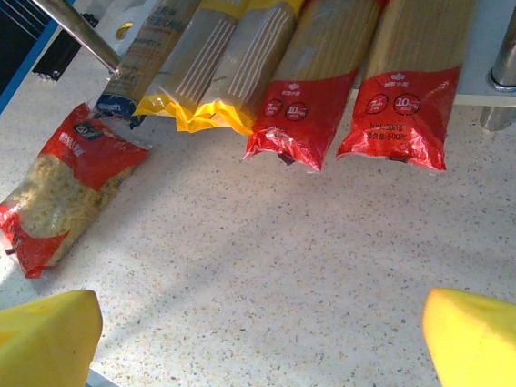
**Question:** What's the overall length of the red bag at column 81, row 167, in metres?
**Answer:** I'd put the red bag at column 81, row 167 at 0.204 m.

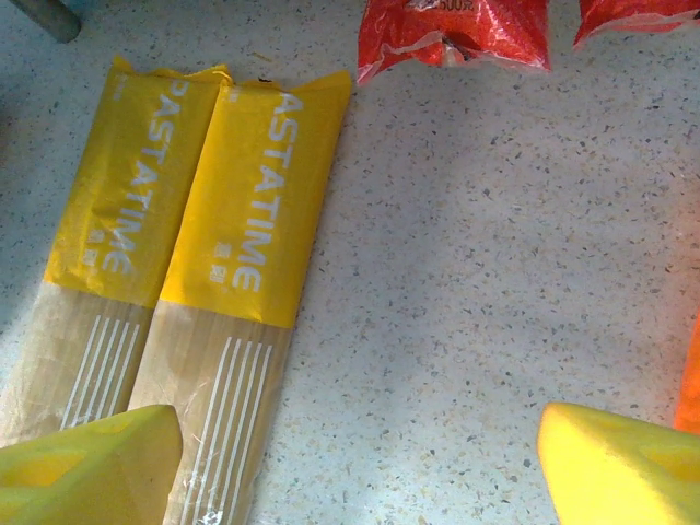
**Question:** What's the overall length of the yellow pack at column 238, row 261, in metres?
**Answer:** I'd put the yellow pack at column 238, row 261 at 0.129 m.

